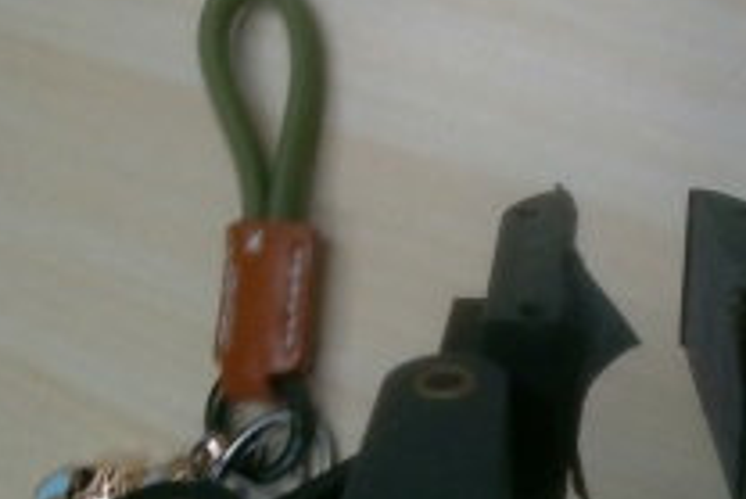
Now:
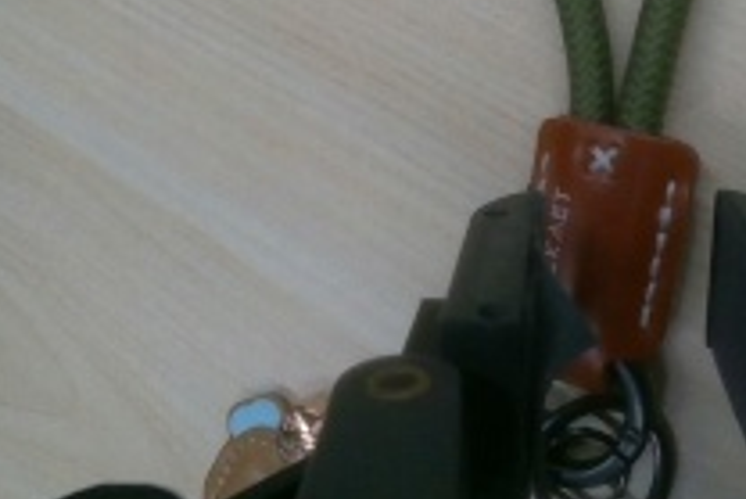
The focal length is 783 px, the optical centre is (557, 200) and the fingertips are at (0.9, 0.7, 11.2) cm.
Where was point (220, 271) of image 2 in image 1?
[35, 384]
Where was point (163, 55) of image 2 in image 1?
[5, 240]
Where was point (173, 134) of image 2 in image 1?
[9, 292]
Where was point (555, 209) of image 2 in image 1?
[231, 279]
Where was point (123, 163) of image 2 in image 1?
out of view
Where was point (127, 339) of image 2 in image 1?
out of view
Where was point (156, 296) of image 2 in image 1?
out of view
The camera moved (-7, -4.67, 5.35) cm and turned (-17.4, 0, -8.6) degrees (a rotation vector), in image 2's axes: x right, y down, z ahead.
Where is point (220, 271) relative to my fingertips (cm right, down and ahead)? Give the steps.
Match in image 1: (35, 384)
Lens distortion: small
Without the rotation = (35, 384) rotated by (17.4, 0, 8.6) degrees = (36, 65)
Parallax in y = 65 − 271 = -206 px
Pixels from centre = 65 − 200 = -135 px
Depth = (focal length × move down − pixels from centre × move ahead) ÷ parallax = (783 × (-4.67) − (-135) × 5.35) ÷ (-206) = (-3656.61 − (-722.25)) ÷ (-206) = -2934.36 ÷ (-206) = 14.2 cm
Right of the camera = (x − centre x) × depth ÷ focal length = (220 − 557) × 14.2 ÷ 783 = -6.1 cm
Down from the camera = (y − centre y) × depth ÷ focal length = (271 − 200) × 14.2 ÷ 783 = 1.3 cm
Offset = (right, down, depth) − fingertips = (-6.1, 1.3, 14.2) − (0.9, 0.7, 11.2) = (-7.0, 0.6, 3.0) cm
Would the fingertips close on that exact spot? no
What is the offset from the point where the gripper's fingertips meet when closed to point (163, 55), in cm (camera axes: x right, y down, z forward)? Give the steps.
Match in image 1: (5, 240)
Lens distortion: small
Without the rotation = (5, 240) rotated by (17.4, 0, 8.6) degrees = (-3, -90)
Parallax in x = -3 − 163 = -166 px
Pixels from centre = -3 − 557 = -560 px
Depth = (focal length × move right − pixels from centre × move ahead) ÷ parallax = (783 × (-7) − (-560) × 5.35) ÷ (-166) = (-5481 − (-2996)) ÷ (-166) = -2485 ÷ (-166) = 15.0 cm
Right of the camera = (x − centre x) × depth ÷ focal length = (163 − 557) × 15.0 ÷ 783 = -7.5 cm
Down from the camera = (y − centre y) × depth ÷ focal length = (55 − 200) × 15.0 ÷ 783 = -2.8 cm
Offset = (right, down, depth) − fingertips = (-7.5, -2.8, 15.0) − (0.9, 0.7, 11.2) = (-8.4, -3.5, 3.8) cm
Would the fingertips close on that exact spot? no
